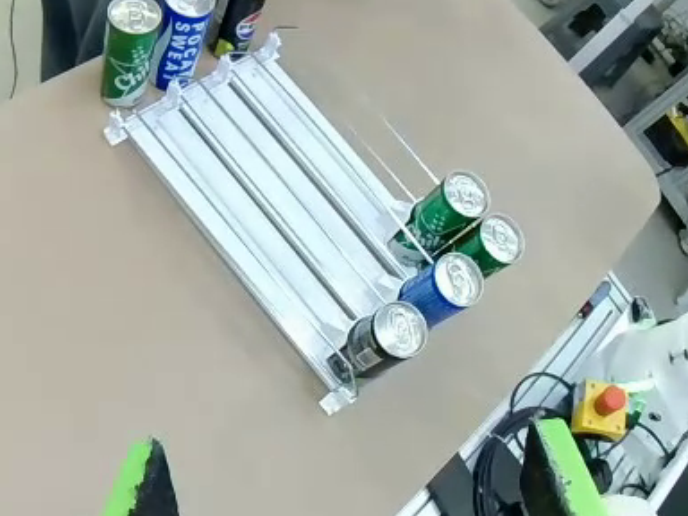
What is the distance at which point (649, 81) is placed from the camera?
2706 millimetres

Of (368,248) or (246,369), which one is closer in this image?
(246,369)

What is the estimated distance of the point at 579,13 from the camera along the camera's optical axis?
7.787 ft

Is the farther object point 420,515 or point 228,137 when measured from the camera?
point 420,515

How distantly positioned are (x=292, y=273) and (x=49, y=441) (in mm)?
300

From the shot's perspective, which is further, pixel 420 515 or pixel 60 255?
pixel 420 515

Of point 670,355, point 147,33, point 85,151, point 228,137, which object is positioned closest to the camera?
point 147,33

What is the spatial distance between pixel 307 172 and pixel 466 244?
0.204m

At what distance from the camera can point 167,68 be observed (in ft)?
2.147

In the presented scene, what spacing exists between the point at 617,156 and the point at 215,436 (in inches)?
29.95

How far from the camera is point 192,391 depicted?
598 mm

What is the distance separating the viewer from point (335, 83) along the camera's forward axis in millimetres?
798

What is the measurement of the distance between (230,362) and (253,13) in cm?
37.7

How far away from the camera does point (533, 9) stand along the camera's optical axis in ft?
8.282

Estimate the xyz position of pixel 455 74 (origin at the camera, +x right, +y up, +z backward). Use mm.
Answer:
(161, 262, -889)

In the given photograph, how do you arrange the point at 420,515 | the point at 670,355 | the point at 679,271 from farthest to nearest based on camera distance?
1. the point at 679,271
2. the point at 670,355
3. the point at 420,515

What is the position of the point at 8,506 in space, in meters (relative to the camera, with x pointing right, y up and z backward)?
(-0.298, -0.219, -0.492)

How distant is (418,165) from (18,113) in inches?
18.76

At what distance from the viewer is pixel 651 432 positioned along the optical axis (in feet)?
2.980

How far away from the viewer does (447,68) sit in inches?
34.91

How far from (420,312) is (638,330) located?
56.1cm

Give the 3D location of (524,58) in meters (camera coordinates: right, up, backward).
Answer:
(0.287, 0.318, -0.969)

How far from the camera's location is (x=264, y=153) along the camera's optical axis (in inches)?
28.15
